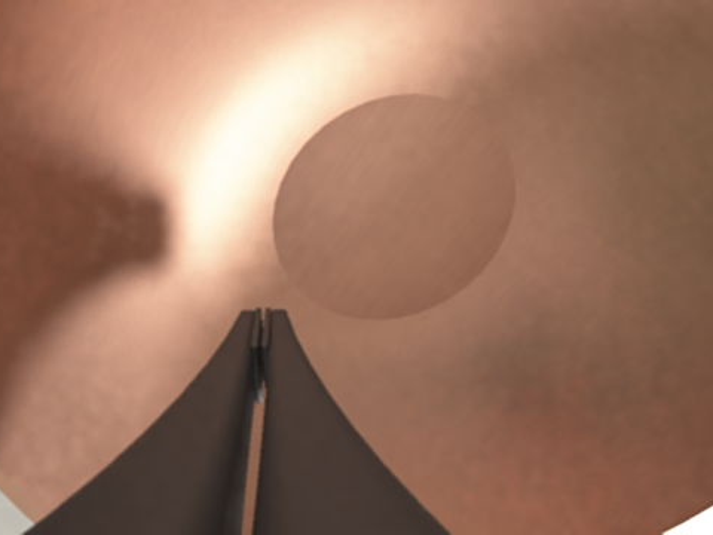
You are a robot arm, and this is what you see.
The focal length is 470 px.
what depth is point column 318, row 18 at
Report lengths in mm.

roughly 101 mm

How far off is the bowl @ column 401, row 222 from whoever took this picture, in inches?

roughly 5.7 in

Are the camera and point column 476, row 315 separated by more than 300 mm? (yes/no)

no

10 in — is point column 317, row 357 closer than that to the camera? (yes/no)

yes

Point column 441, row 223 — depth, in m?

roughly 0.149 m

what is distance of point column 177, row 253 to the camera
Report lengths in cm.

roughly 12.1 cm

